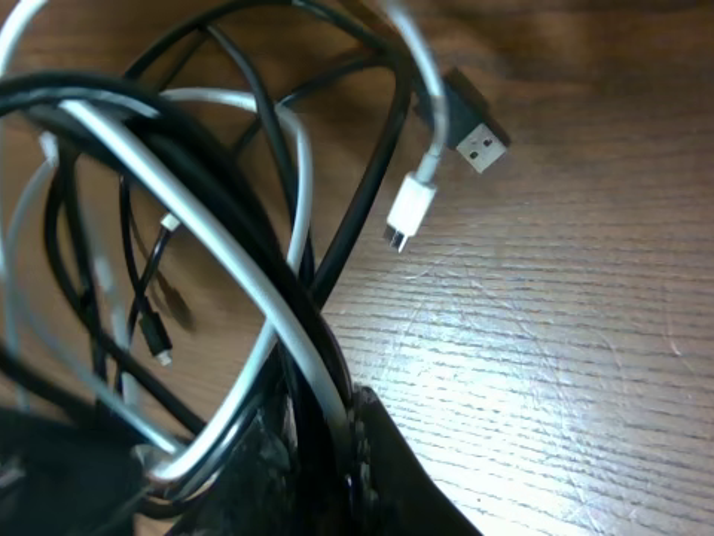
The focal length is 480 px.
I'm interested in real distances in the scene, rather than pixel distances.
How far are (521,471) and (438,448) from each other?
0.105ft

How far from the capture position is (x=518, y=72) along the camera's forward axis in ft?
0.53

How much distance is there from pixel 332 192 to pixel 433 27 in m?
0.07

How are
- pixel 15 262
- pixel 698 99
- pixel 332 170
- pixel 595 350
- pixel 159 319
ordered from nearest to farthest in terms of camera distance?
pixel 698 99, pixel 595 350, pixel 332 170, pixel 159 319, pixel 15 262

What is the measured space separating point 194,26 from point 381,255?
130 mm

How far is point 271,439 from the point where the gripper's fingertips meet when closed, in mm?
26

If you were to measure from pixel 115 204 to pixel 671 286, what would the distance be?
248 millimetres

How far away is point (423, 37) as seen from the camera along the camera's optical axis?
172 millimetres

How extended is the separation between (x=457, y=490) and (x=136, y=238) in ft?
0.65

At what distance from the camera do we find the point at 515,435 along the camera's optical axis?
0.617 ft

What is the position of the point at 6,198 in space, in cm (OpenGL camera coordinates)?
(-22.6, 4.5, -28.9)

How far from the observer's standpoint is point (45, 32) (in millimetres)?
247

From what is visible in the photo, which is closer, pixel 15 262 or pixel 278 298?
pixel 278 298

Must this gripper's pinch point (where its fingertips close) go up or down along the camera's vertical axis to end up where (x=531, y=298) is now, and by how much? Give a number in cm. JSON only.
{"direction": "up", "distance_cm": 2.4}

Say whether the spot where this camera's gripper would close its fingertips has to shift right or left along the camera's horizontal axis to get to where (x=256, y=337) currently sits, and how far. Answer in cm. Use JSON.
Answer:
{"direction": "left", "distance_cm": 3.9}

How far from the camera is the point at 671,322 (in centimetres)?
16.0

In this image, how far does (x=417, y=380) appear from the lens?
200 millimetres

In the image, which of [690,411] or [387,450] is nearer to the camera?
[387,450]

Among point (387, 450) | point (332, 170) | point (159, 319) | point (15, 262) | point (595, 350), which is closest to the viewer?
point (387, 450)

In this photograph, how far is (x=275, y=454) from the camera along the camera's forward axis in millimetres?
68

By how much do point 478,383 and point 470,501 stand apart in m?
0.05

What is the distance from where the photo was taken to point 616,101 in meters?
0.15

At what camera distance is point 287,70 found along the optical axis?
0.640 ft

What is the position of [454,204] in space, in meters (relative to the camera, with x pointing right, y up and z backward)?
(0.035, 0.023, -0.179)

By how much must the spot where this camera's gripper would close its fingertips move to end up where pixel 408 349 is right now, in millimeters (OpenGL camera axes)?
(30, 2, -104)

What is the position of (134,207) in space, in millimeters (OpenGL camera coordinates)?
(-118, 32, -245)

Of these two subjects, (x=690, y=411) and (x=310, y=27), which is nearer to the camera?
(x=690, y=411)
